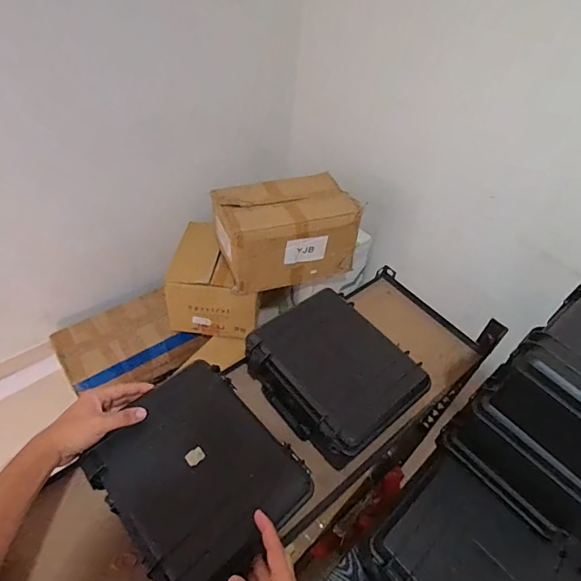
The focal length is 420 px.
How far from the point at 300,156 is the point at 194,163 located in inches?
18.44

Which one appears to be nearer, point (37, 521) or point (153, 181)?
point (37, 521)

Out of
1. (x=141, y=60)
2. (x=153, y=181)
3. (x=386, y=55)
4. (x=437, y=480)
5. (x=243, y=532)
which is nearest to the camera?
(x=243, y=532)

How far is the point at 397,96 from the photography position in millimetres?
1605

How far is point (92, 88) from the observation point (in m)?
1.281

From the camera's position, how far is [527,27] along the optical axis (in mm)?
1247

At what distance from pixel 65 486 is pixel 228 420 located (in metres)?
0.286

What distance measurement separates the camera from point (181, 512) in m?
0.540

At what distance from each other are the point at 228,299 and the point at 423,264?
2.681 feet

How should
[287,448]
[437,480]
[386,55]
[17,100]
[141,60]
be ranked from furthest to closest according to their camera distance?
[386,55] → [141,60] → [17,100] → [437,480] → [287,448]

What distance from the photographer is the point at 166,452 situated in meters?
0.590

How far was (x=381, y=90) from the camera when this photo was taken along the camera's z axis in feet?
5.354

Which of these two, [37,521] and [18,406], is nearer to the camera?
[37,521]

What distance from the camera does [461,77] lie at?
1.446 meters

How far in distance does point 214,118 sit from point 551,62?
117.0cm

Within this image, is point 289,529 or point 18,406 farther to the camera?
point 18,406

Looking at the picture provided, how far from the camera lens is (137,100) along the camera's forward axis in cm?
144.5

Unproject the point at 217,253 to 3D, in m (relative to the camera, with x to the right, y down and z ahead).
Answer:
(-0.268, -0.134, 1.534)

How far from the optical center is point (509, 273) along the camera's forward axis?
4.808 feet

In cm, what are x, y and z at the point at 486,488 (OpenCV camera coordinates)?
(32.1, 32.4, 68.7)

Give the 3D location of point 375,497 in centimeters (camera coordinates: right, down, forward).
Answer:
(22.4, 54.5, 110.6)

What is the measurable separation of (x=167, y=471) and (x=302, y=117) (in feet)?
5.178

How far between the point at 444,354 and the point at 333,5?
132.6 centimetres
